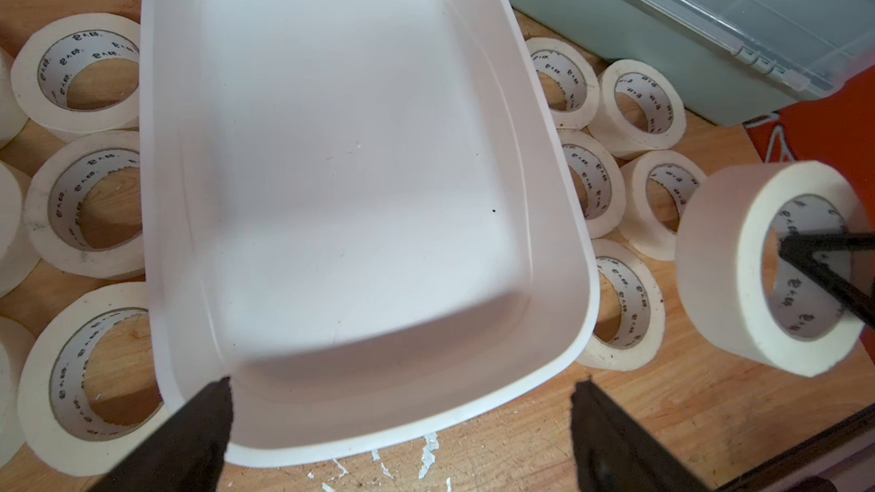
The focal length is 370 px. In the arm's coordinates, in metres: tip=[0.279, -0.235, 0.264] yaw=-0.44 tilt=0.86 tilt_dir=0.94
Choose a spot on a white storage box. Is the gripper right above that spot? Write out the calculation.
White storage box: at (370, 257)
Going straight down, the gripper lands at: (336, 360)
Gap right in the image ≈ 0.028 m
Gap up in the image ≈ 0.085 m
Image right, in the arm's axes = (cos(yaw), sin(yaw)) = (cos(-0.44), sin(-0.44)) = (0.905, -0.426)
Image up, in the arm's axes = (-sin(yaw), cos(yaw)) = (0.426, 0.905)
Move = gap right × image right + gap up × image up = 0.028 × (0.905, -0.426) + 0.085 × (0.426, 0.905) = (0.062, 0.065) m
New position = tip + move = (0.279, -0.235) + (0.062, 0.065) = (0.341, -0.170) m
Distance to move = √(0.062² + 0.065²) = 0.090 m
Lined up (within 0.02 m)? 0.090 ≥ 0.02, so no
